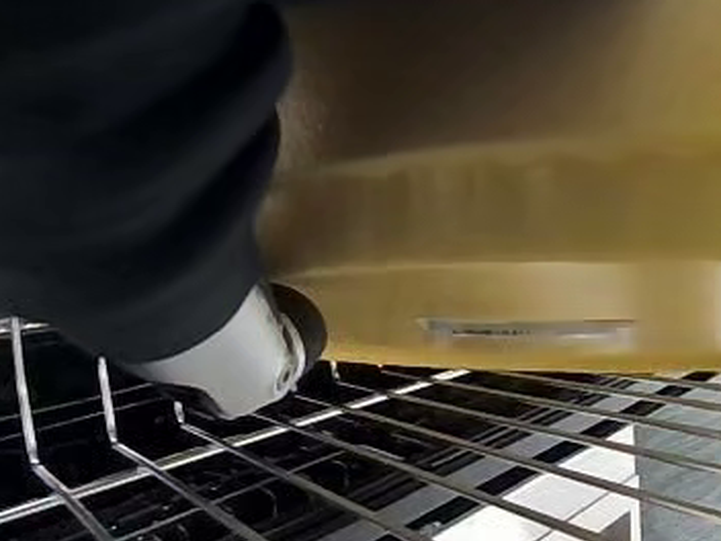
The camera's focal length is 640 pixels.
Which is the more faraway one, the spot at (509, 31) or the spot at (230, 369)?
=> The spot at (230, 369).
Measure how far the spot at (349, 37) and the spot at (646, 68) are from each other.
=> 3.6 cm.
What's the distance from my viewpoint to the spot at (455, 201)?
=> 8.1 cm.
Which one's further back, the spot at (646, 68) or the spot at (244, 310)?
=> The spot at (244, 310).
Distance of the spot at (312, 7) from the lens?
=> 8.3 cm.
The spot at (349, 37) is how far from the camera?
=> 8.3 cm.
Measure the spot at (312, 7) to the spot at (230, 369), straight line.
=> 5.7 cm.
